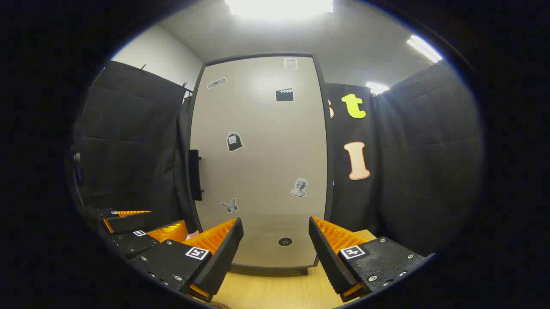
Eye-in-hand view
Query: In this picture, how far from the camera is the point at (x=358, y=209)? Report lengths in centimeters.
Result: 79.5
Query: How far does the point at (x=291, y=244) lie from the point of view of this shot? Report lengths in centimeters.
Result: 31.0
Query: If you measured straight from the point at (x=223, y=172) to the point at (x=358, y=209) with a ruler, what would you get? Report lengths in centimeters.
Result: 94.0
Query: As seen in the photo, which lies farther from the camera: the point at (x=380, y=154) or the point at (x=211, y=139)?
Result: point at (x=380, y=154)
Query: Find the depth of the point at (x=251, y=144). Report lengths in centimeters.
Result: 32.3
